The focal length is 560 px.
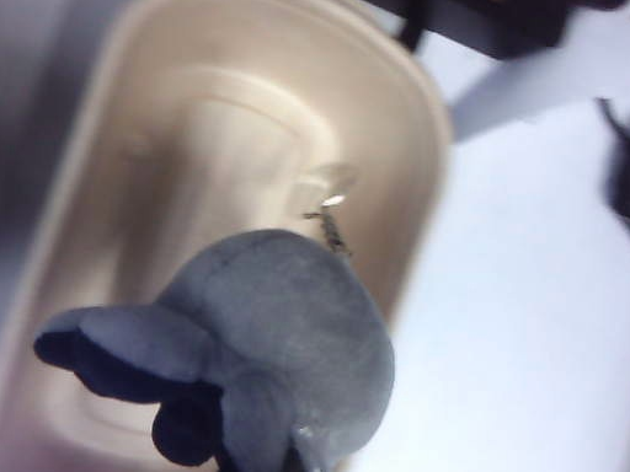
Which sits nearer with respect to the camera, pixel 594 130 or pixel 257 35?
pixel 257 35

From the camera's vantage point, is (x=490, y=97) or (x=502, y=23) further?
(x=490, y=97)

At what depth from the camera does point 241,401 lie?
94 mm

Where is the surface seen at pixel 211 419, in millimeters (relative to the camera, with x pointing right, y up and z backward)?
(-18, -32, -98)

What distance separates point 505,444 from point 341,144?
7.06 inches

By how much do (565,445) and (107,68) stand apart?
0.964ft

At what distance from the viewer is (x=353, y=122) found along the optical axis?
204 mm

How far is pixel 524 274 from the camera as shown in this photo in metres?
0.27

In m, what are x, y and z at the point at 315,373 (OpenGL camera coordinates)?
(0.000, -0.027, -0.111)

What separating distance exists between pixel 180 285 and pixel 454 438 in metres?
0.20

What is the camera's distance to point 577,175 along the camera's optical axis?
27.6 centimetres

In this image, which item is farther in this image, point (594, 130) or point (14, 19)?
point (594, 130)

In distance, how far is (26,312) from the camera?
0.14m

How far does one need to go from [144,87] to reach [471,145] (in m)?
0.14

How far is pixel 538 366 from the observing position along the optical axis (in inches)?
11.29

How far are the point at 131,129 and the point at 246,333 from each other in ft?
0.35

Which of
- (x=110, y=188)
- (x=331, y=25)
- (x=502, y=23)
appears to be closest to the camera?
(x=331, y=25)

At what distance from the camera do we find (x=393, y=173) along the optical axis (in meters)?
0.20

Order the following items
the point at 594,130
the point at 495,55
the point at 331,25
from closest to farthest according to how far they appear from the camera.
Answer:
1. the point at 331,25
2. the point at 495,55
3. the point at 594,130

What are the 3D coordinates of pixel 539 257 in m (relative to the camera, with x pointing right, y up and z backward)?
(0.110, -0.010, -0.275)

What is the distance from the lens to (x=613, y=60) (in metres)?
0.27

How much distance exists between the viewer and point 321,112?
0.21 metres

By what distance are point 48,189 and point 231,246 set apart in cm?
9.3
